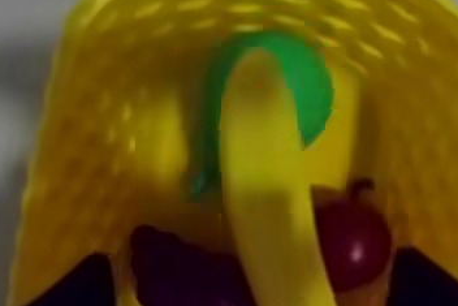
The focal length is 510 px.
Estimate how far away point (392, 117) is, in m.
0.266
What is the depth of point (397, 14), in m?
0.228
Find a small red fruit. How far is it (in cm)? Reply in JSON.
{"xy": [354, 246], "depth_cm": 24.5}
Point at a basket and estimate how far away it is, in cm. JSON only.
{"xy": [437, 129], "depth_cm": 22.9}
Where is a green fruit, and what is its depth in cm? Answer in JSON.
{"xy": [310, 89], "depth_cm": 26.5}
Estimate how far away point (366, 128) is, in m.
0.282
